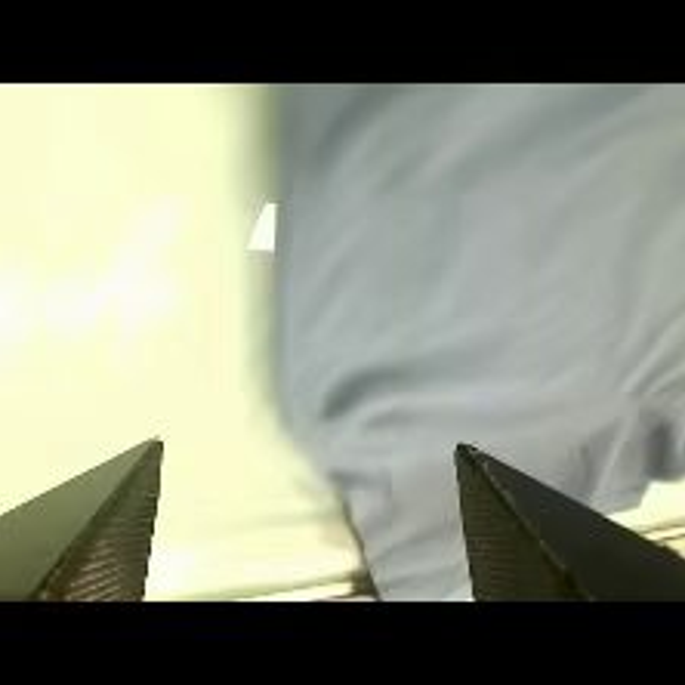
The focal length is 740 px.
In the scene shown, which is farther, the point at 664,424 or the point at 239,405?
the point at 664,424

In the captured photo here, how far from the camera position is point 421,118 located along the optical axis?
189mm

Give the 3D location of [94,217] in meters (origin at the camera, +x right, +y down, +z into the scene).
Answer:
(-0.062, -0.031, 0.183)

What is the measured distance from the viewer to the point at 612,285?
27.3 centimetres

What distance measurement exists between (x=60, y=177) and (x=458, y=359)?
0.158 metres

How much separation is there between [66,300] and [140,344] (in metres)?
0.027

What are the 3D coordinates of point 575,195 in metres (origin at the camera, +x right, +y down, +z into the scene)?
(0.071, -0.045, 0.228)

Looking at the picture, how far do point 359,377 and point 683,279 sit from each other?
13.0 centimetres

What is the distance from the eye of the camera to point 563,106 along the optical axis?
0.202m

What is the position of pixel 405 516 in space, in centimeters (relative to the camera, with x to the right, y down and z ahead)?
(3.0, 8.4, 35.7)

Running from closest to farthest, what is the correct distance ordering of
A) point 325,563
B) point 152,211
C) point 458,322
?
point 152,211, point 458,322, point 325,563

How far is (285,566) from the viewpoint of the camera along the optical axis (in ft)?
1.153

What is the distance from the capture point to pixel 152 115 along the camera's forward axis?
0.169 m

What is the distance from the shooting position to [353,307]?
0.236 meters

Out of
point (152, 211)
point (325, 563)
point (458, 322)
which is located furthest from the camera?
point (325, 563)

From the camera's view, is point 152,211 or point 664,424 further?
point 664,424

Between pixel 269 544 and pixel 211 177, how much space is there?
0.196m

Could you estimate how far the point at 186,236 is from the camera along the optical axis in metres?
0.196

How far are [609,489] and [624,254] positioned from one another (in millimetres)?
205

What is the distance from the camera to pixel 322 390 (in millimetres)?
263

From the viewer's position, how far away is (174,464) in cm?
26.4

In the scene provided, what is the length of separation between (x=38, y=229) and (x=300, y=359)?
3.78 inches

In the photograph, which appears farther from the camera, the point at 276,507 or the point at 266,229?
the point at 276,507
